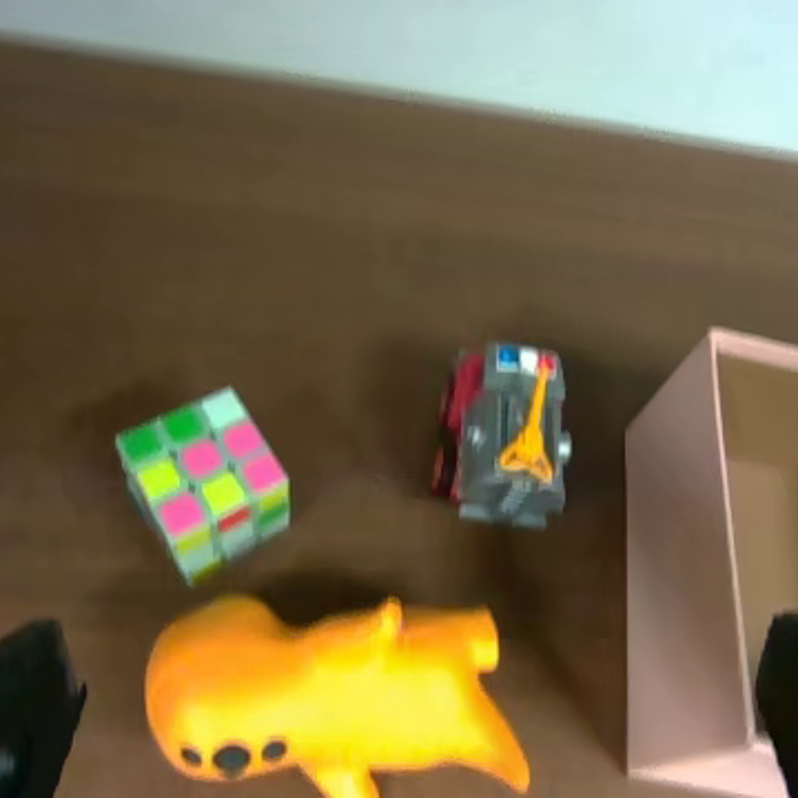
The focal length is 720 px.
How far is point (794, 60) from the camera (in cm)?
55.1
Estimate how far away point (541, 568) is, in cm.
37.3
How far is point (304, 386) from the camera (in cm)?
40.8
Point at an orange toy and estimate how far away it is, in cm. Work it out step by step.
Position in the image: (324, 692)
Edges: (145, 697), (488, 697)
Apparent size = 488 − 145 = 343 px
True size ≈ 13.0 cm
Depth = focal length × true size / apparent size = 720 × 13.0 / 343 = 27.3 cm
